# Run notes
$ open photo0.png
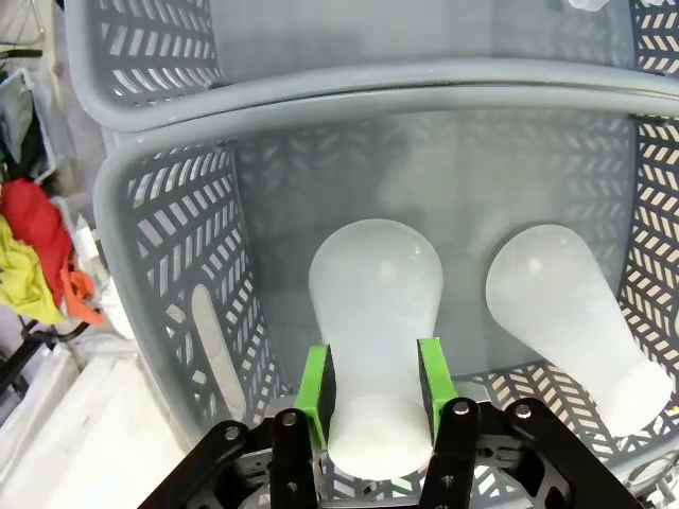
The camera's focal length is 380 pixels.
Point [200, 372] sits sixteen centimetres from the camera.
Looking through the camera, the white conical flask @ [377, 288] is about nineteen centimetres away.
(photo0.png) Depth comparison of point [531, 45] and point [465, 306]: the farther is point [465, 306].
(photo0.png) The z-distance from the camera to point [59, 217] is ninety-nine centimetres.
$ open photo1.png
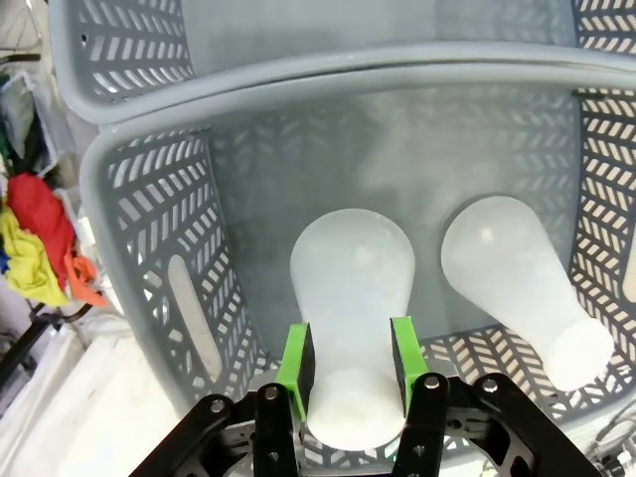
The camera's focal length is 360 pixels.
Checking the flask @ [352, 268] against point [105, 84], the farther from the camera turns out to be the flask @ [352, 268].
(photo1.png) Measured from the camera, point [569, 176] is twenty-four centimetres away.
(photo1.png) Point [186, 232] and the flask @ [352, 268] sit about ten centimetres from each other.
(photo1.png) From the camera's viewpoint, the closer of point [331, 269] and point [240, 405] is point [240, 405].
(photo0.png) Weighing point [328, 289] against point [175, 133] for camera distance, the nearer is point [175, 133].
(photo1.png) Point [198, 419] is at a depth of nine centimetres.
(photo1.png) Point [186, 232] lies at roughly twenty centimetres from the camera.
